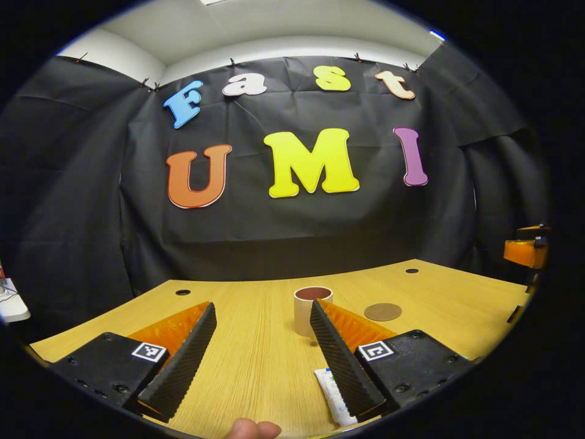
- How far away does the surface at (x=186, y=164) sit from the point where this was shot?
- approx. 657 millimeters
- what is distance of the coaster located at (x=382, y=311) to the camera
- approx. 336 millimeters
- Tell me the distance from the viewpoint to the cup located at (x=303, y=314).
- approx. 294 millimeters
- What is the depth value of the tabletop located at (x=256, y=360)?
- approx. 220 millimeters
- I want to know how far the surface at (x=134, y=127) is from the camera.
- approx. 573 millimeters
- Is the surface at (x=165, y=224) at less than 260 millimeters from the camera? Answer yes or no.
- no
- Taking depth into account, what's the distance between the surface at (x=419, y=191) and the surface at (x=186, y=164)?
- approx. 975 millimeters
- I'd like to know the distance between the coaster located at (x=382, y=311) and the surface at (x=275, y=100).
- approx. 901 millimeters
